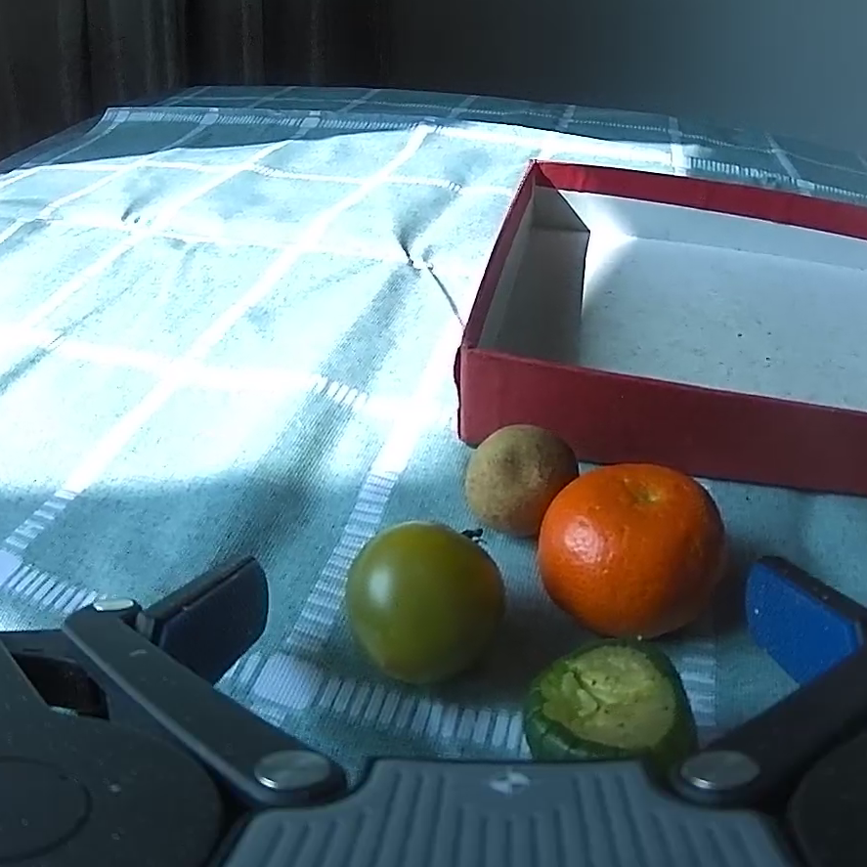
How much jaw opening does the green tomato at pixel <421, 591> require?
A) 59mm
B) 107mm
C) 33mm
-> C)
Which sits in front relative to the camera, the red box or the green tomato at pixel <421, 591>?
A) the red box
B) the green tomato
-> B)
